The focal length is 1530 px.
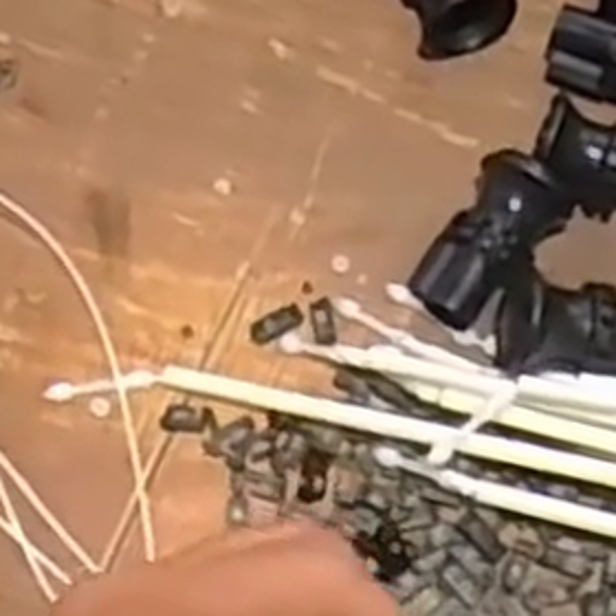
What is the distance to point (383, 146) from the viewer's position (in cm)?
45.2

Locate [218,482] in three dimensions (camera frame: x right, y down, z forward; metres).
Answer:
(-0.024, 0.047, 0.418)

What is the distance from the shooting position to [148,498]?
1.370 feet

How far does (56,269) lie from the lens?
1.452 ft

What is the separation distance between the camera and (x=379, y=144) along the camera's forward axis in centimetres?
45.2

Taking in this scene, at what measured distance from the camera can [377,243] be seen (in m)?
0.440

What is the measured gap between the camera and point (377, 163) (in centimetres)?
45.0

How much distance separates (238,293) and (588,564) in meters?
0.123

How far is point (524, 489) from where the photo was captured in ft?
1.359

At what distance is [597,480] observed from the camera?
0.411 metres

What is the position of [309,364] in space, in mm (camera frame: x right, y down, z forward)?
(1, 15, 428)

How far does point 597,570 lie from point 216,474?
0.105m

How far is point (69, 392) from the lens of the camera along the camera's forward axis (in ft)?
1.398

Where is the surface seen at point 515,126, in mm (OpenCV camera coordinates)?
(62, -54, 454)

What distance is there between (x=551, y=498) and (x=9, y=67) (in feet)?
0.668
